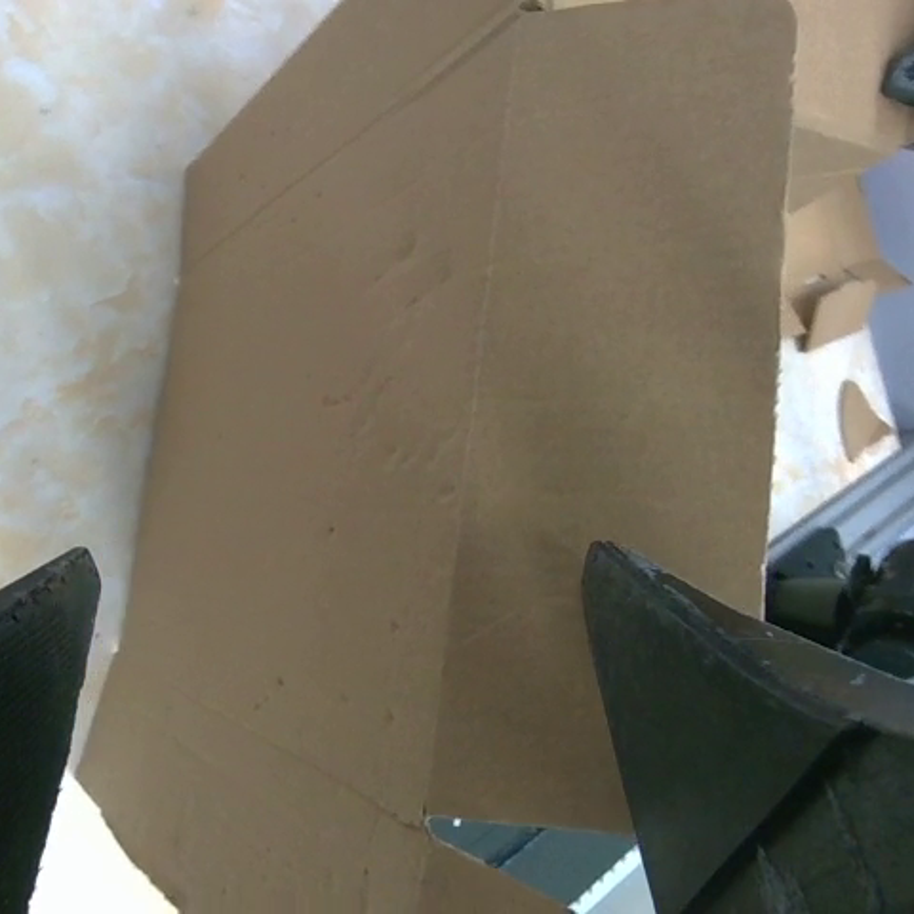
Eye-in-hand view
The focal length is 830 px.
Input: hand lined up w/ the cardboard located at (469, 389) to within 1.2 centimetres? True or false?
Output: false
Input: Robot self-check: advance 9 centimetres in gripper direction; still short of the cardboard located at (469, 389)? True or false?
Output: false
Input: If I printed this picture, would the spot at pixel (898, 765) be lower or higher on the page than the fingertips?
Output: lower
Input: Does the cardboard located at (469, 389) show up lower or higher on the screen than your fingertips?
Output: higher
